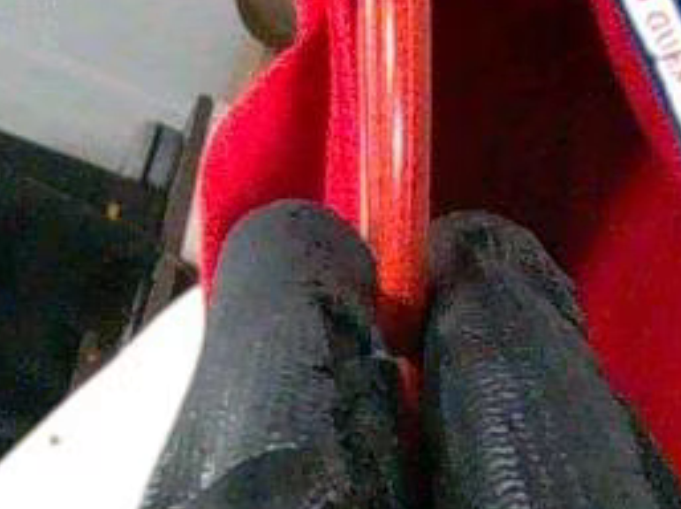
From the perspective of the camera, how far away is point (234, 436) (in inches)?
2.46

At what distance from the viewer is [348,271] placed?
0.251 feet

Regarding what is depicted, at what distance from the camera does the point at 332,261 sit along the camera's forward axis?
77 mm

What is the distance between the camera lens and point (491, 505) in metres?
0.06

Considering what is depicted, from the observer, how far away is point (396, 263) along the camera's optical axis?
0.273 feet

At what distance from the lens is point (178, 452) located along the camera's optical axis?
0.215ft

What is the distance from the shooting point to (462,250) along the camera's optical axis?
84mm

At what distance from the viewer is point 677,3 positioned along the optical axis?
141mm

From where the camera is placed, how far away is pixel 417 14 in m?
0.09

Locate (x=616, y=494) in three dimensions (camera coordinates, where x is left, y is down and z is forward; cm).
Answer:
(-1.5, 1.3, 6.2)
